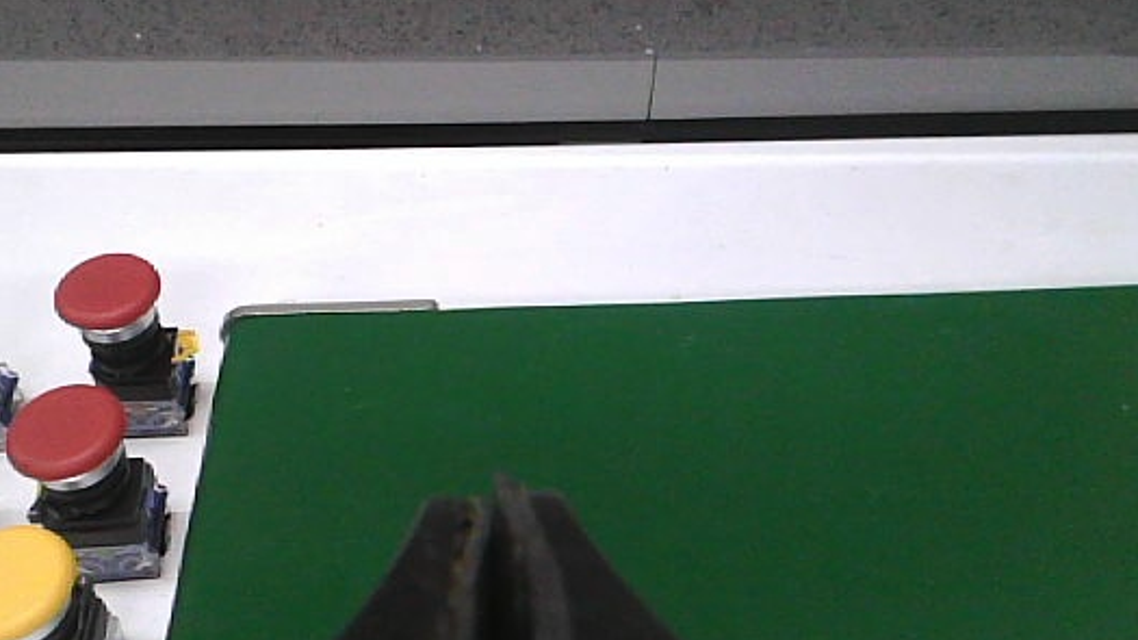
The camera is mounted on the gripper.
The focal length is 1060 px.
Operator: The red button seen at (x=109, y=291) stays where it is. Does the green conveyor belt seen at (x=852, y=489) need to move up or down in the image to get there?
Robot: up
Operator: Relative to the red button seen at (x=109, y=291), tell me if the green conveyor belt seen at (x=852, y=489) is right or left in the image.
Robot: right
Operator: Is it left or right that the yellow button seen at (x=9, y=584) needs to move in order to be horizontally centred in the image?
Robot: right
